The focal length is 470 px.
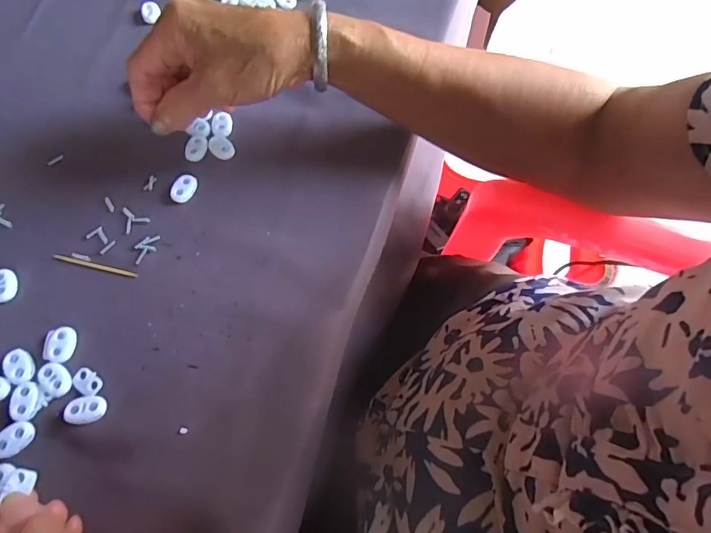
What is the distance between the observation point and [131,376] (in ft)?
0.952

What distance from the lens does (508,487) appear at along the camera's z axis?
236 millimetres

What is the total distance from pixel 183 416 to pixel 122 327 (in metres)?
0.074

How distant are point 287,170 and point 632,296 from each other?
25.7cm

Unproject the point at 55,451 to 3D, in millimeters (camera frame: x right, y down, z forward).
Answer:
(-171, 106, 269)

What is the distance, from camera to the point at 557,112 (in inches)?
12.25

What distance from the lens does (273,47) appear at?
0.909 ft

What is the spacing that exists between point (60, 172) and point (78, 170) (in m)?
0.013

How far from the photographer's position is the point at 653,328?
0.214 meters

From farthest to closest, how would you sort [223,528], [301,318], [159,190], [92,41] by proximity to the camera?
1. [92,41]
2. [159,190]
3. [301,318]
4. [223,528]

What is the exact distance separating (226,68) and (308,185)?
0.099m

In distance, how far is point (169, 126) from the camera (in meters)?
0.315

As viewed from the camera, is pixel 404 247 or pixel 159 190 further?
pixel 404 247

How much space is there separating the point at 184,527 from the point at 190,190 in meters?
0.218

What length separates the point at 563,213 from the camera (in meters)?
0.371

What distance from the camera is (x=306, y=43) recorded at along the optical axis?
28.2 centimetres

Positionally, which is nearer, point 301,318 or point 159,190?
point 301,318

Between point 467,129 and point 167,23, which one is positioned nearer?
point 167,23

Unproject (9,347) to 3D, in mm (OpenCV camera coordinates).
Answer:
(-217, 50, 294)

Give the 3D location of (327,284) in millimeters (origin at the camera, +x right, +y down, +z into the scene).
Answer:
(-19, 12, 320)

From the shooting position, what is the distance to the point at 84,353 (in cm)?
29.5

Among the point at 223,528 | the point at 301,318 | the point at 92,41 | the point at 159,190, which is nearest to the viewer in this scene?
the point at 223,528

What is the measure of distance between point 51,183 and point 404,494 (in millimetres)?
328
